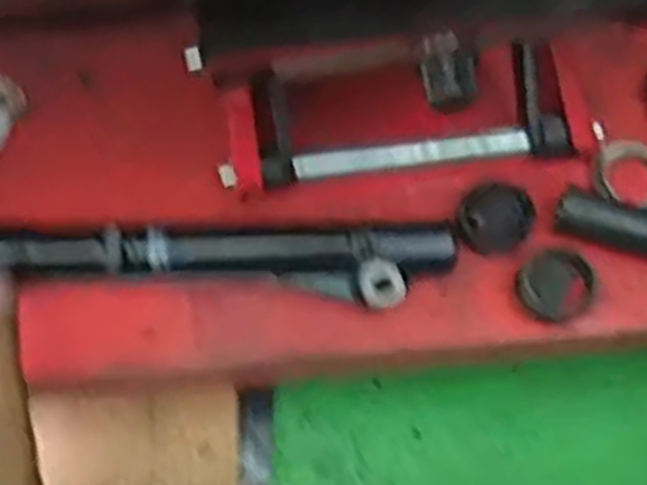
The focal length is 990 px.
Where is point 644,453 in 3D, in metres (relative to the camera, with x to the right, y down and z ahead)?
(0.232, 0.152, 0.744)

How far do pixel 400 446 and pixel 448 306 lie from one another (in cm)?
16.2

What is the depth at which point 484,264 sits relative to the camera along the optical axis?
0.62 metres

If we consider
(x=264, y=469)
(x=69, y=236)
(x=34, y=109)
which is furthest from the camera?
(x=264, y=469)

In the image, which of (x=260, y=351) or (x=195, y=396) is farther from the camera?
(x=195, y=396)

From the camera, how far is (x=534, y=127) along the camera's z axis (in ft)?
2.08

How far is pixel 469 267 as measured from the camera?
62.1cm

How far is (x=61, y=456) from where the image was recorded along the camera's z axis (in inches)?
27.50

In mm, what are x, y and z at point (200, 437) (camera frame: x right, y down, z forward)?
(-90, 142, 728)

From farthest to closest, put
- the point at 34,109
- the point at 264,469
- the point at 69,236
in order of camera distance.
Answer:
1. the point at 264,469
2. the point at 34,109
3. the point at 69,236

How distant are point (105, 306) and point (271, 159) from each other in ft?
0.45

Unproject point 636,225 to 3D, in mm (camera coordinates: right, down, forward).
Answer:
(193, -11, 624)

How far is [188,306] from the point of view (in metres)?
0.61

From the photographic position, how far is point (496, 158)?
640 mm

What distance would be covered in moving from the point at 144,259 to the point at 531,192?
0.824 ft

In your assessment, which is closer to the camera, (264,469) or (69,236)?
(69,236)

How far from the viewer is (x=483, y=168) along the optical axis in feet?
2.11

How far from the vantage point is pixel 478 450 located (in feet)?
2.40

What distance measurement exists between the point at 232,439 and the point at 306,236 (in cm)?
20.6

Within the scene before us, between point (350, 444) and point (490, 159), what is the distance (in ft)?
0.78

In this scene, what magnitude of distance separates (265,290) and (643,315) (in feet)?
0.77

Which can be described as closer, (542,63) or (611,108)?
(542,63)

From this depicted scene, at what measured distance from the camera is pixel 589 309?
0.63m
